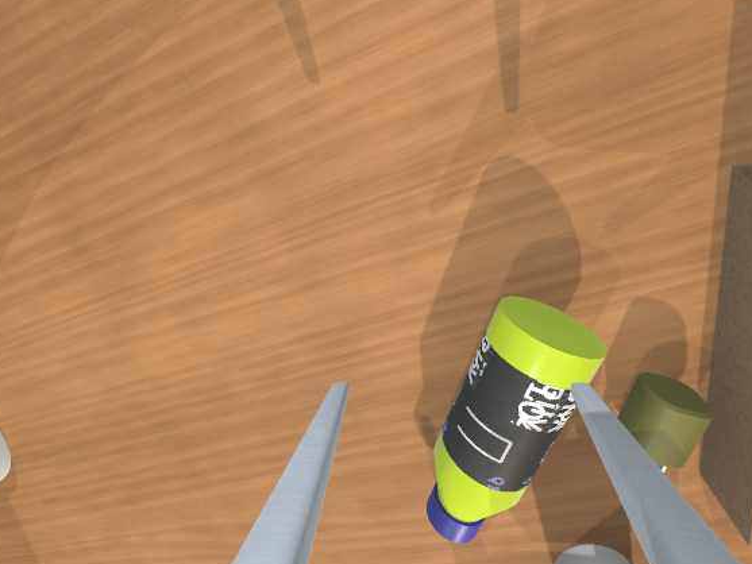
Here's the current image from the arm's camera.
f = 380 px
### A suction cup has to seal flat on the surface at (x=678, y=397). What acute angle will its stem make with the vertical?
90°

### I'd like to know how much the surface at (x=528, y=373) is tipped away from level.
18°

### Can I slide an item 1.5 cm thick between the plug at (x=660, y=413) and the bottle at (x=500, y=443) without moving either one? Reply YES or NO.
YES

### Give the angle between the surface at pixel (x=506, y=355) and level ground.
44°

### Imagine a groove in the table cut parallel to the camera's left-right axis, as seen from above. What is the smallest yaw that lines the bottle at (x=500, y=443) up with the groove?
73°

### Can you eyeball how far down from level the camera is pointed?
65°

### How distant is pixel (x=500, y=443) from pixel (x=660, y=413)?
7.2 cm

